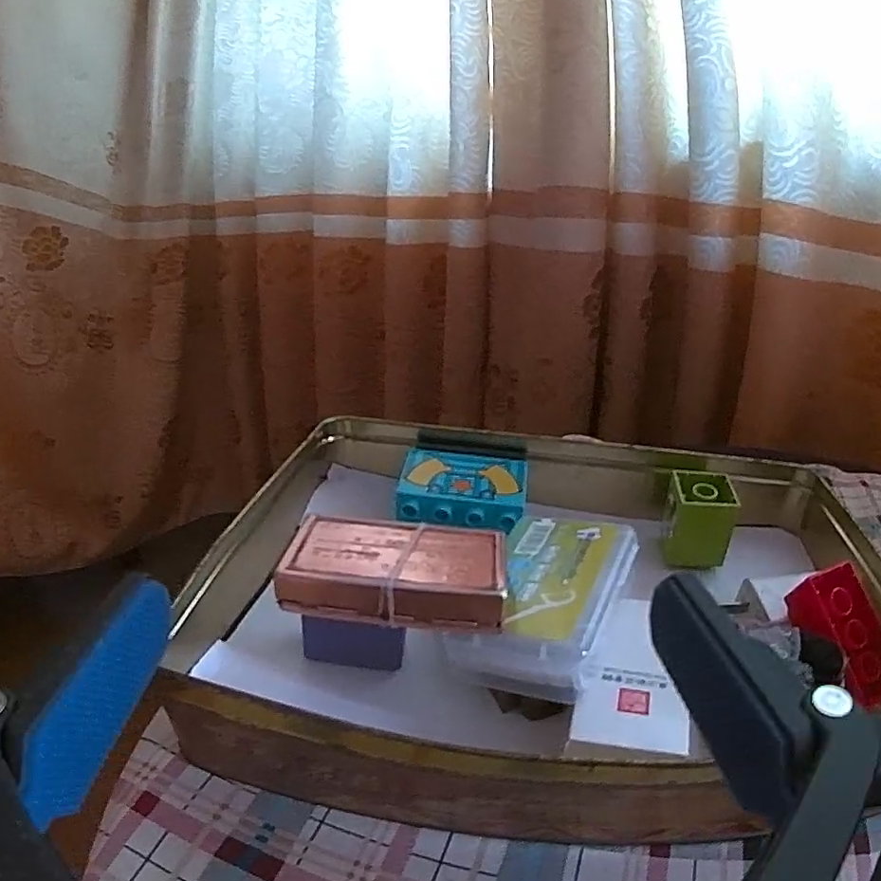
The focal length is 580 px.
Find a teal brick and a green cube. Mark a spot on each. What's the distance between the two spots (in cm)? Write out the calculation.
Teal brick: at (463, 489), depth ≈ 27.7 cm
Green cube: at (699, 517), depth ≈ 24.8 cm
Difference in the image plane ≈ 11.3 cm
Depth difference = 27.7 - 24.8 = 2.9 cm
Straight-line distance = √(difference in the image plane² + depth difference²) = √(11.3² + 2.9²) = 11.7 cm
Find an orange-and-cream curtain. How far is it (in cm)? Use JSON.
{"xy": [329, 142], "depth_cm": 77.1}
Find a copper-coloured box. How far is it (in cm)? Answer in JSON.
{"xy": [391, 584], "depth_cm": 16.9}
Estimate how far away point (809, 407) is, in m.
0.466
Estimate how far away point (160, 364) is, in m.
1.038
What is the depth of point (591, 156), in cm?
51.5
